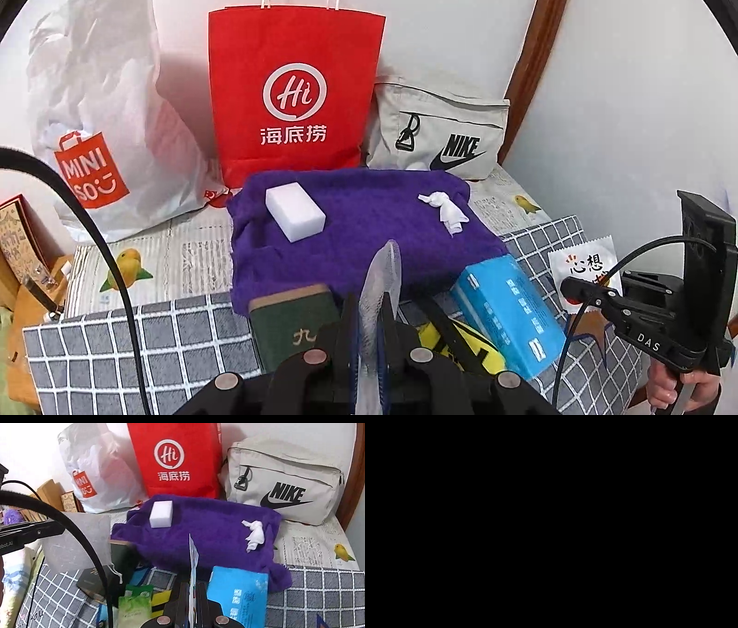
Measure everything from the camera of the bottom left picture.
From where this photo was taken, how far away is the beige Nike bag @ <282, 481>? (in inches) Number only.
13.1
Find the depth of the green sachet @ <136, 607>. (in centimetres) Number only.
22.8
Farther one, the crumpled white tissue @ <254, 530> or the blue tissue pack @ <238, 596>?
crumpled white tissue
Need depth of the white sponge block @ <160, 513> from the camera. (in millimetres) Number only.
396
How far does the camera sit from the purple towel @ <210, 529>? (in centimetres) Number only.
38.6
